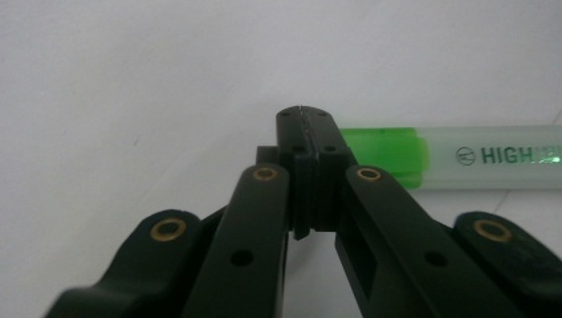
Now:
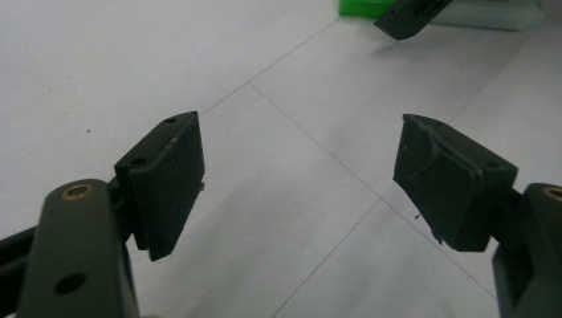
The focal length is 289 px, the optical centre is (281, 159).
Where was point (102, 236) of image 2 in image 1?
on the gripper
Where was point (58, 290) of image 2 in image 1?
on the gripper
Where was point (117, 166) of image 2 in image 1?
on the gripper
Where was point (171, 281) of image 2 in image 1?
out of view
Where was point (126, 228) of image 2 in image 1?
on the gripper
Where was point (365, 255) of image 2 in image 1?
out of view
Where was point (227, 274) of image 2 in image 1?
out of view
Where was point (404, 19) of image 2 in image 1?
moved
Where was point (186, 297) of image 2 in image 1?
out of view
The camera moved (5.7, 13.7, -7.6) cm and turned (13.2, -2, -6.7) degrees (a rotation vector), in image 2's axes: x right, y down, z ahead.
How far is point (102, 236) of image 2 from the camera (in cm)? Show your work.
Match in image 1: it moves with the camera, so can't triangulate
Depth ~ 5.8 cm
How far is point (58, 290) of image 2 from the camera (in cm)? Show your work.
Match in image 1: it moves with the camera, so can't triangulate
Depth ~ 4.9 cm
